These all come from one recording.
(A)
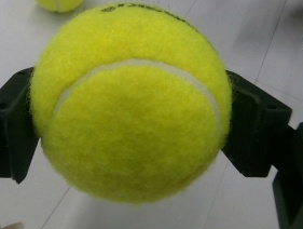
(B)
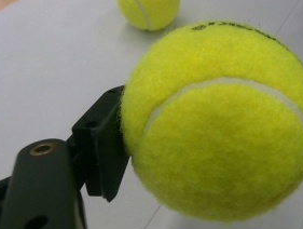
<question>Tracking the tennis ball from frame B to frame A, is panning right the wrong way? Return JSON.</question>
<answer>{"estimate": "yes"}</answer>
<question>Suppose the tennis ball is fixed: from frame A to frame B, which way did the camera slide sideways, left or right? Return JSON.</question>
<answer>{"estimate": "left"}</answer>
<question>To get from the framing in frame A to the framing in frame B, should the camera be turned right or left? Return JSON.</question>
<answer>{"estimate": "left"}</answer>
